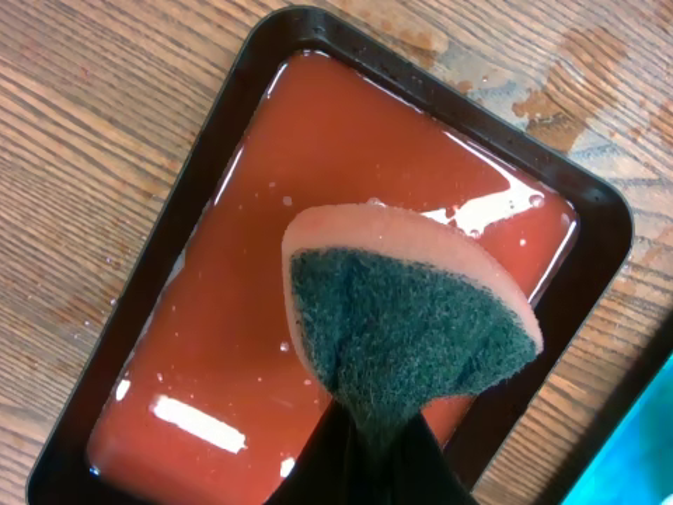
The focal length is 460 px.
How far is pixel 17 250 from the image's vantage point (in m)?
0.246

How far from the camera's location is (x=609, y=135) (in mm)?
222

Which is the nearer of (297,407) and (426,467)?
(426,467)

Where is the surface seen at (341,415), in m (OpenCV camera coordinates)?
(0.001, 0.028, 0.079)

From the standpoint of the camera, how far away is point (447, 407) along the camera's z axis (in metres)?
0.246

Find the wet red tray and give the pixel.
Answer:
(272,240)

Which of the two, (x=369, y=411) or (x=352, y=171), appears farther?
(x=352, y=171)

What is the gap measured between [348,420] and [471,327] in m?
0.026

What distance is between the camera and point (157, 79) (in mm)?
229

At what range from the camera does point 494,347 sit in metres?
0.080

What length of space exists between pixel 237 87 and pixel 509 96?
0.431 ft

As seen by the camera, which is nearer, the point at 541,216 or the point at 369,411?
the point at 369,411

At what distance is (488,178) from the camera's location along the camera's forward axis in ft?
0.742

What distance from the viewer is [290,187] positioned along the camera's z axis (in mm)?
232

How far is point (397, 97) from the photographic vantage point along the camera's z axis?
0.222 m

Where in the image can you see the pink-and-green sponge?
[412,323]

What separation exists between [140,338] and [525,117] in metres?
0.229

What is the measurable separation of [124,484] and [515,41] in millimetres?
313

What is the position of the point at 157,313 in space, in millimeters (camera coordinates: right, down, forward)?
(-93, 32, 245)
